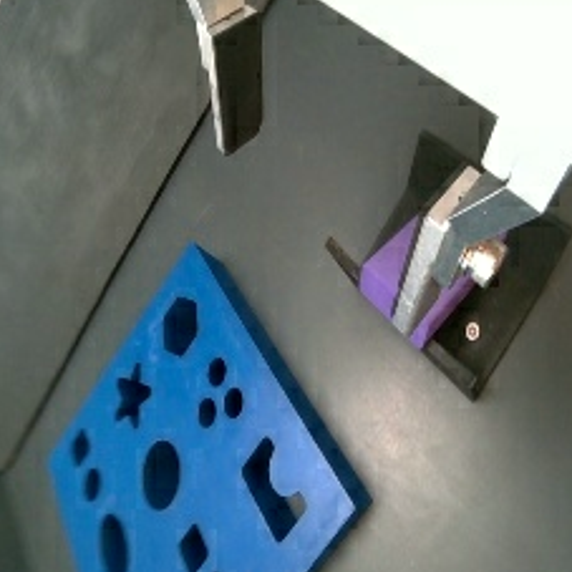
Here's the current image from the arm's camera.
How do the fixture seen at column 507, row 318 and the point at column 260, row 157 compare, which is closer to the camera? the fixture seen at column 507, row 318
which is deeper the board seen at column 192, row 444 or the point at column 457, row 500 the board seen at column 192, row 444
Estimate the distance from the camera to the point at column 336, row 306. ~353 mm
Quick sanity check: the point at column 36, row 459 more than 1000 mm out from the camera? no
